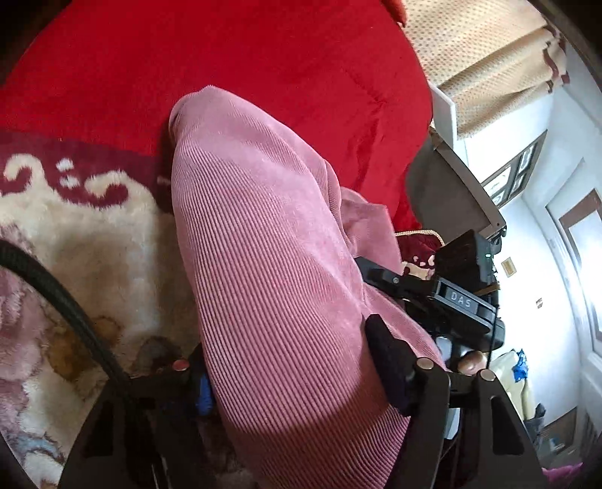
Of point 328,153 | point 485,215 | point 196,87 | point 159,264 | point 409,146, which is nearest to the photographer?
point 159,264

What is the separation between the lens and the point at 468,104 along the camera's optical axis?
0.804 meters

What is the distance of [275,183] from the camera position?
0.121m

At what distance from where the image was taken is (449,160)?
2.553 feet

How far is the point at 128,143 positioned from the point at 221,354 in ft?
0.737

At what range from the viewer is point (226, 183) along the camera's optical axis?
110mm

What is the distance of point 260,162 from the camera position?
0.127 m

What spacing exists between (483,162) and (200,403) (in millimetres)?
2619

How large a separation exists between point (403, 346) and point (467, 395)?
3.8cm

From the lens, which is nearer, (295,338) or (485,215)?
(295,338)

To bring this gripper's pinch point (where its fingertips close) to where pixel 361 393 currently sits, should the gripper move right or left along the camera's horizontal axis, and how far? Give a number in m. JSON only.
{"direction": "right", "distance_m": 0.025}

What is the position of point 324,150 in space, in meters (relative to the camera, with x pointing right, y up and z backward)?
(0.045, 0.196, -0.387)

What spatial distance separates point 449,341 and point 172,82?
0.435 metres

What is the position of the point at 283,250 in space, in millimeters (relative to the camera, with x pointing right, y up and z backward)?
(-7, 3, -100)

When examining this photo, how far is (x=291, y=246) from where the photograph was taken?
0.102 m

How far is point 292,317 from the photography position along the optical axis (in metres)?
0.086

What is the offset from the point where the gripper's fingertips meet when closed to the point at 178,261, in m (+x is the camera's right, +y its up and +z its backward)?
(-0.085, 0.033, -0.016)

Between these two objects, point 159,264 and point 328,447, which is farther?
point 159,264

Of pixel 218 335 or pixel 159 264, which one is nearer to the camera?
pixel 218 335

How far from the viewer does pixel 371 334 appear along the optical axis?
0.100 m

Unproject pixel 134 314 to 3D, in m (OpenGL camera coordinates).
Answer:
(-0.096, -0.033, -0.107)

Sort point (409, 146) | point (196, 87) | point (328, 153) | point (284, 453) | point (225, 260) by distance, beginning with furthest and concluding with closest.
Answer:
point (409, 146), point (328, 153), point (196, 87), point (225, 260), point (284, 453)

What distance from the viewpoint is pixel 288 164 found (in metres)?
0.139

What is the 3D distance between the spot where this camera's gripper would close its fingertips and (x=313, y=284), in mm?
40

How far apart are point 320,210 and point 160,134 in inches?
7.95

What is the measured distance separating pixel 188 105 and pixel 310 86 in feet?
0.797

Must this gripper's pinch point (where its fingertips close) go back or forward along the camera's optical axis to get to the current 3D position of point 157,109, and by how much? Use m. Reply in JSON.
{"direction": "forward", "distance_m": 0.068}
